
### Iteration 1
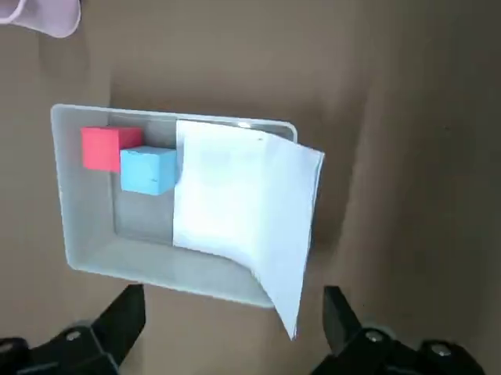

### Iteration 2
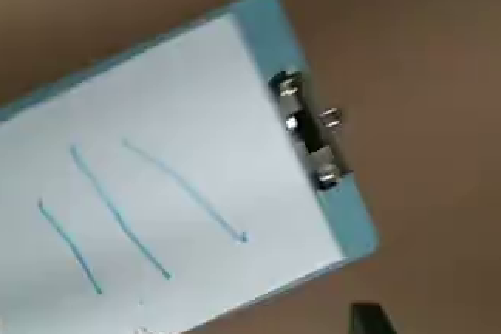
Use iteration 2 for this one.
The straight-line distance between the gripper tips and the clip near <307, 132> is 322 millimeters.
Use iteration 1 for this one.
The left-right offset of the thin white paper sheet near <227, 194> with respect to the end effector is 36 millimeters left.
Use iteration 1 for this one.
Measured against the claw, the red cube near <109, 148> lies left.
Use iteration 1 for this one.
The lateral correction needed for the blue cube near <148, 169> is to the left.
